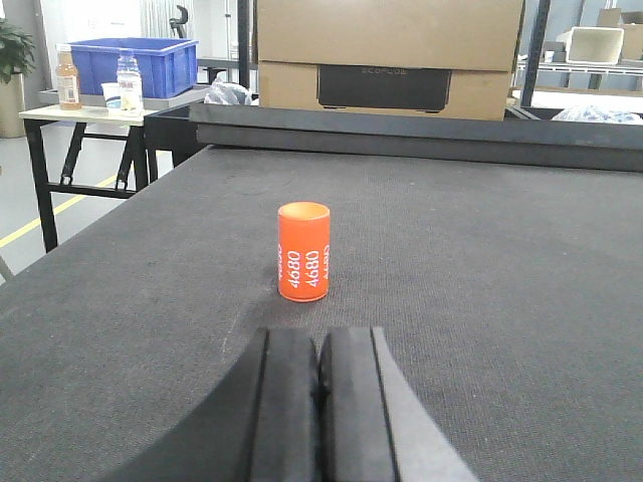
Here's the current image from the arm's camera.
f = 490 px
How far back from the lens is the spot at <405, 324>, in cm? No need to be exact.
Maybe 41 cm.
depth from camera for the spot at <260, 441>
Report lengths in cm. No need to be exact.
Maybe 8 cm.
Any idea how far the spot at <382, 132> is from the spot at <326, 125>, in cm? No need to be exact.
approx 10 cm
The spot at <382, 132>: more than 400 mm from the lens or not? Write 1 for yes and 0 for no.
1
